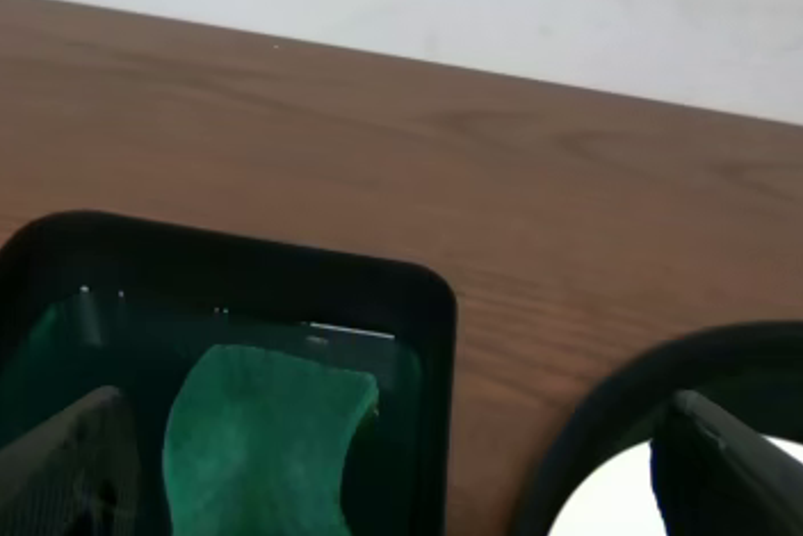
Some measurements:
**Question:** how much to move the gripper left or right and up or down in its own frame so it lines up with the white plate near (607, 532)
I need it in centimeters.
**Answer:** right 7.2 cm; down 14.9 cm

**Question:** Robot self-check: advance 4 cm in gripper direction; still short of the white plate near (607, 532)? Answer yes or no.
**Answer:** yes

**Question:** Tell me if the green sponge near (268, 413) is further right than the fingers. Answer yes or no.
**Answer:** no

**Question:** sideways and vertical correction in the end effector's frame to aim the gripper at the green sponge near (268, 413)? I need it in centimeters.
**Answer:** left 4.5 cm; down 11.9 cm

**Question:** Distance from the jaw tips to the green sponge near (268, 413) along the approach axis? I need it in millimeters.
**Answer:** 124 mm

